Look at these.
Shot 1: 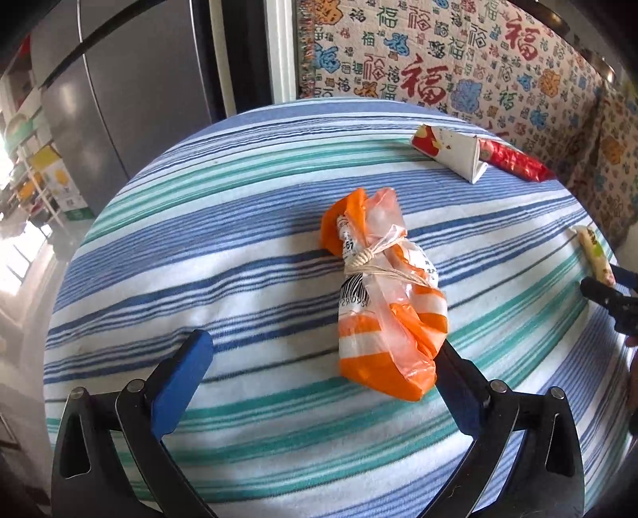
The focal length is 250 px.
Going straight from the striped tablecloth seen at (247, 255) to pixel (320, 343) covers 7 centimeters.
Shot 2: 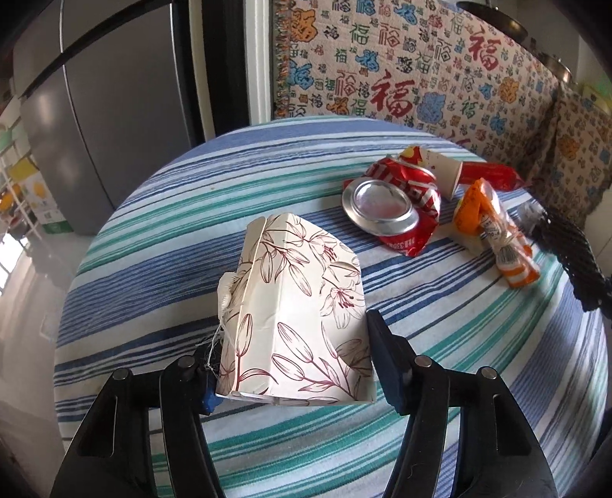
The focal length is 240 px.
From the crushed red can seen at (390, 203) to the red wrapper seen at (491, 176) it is 14 centimeters.
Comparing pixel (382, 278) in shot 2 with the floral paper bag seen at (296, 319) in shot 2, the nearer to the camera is the floral paper bag seen at (296, 319) in shot 2.
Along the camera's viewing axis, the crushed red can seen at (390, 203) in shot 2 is 17 centimeters out.
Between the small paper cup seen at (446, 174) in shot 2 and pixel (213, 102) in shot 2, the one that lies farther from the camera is pixel (213, 102) in shot 2.
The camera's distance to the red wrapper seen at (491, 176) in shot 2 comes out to 19 centimeters.
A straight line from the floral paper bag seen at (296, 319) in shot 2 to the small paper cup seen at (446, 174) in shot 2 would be 21 centimeters long.
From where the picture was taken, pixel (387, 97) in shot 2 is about 48 centimeters away.
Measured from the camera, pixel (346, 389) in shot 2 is 8 centimeters away.
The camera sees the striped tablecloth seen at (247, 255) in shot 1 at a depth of 14 centimeters.
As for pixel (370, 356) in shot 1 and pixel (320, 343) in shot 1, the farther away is pixel (320, 343) in shot 1.
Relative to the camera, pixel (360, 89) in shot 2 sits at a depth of 47 centimeters.
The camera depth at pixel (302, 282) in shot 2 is 9 centimeters.
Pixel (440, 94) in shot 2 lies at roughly 46 centimeters from the camera.
